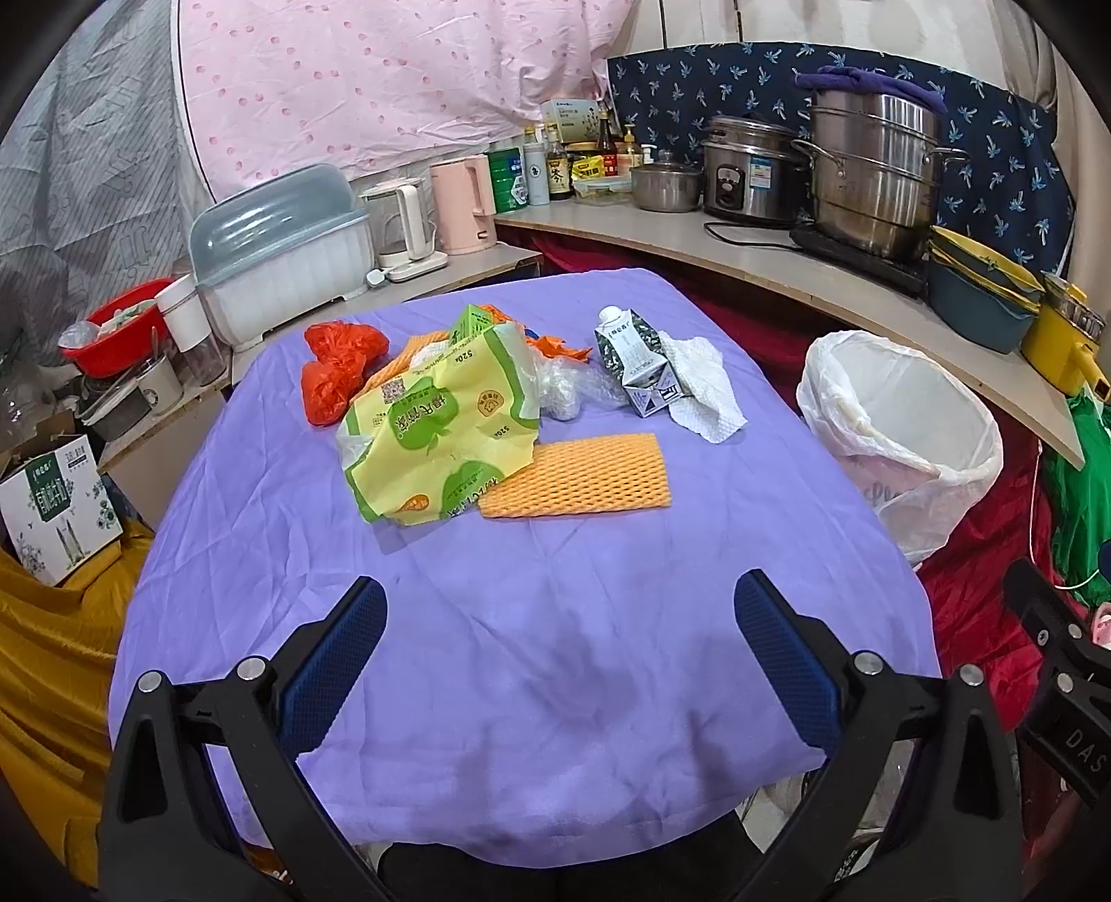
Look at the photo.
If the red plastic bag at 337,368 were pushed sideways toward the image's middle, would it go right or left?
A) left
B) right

B

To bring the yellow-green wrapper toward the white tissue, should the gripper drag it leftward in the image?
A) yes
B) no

B

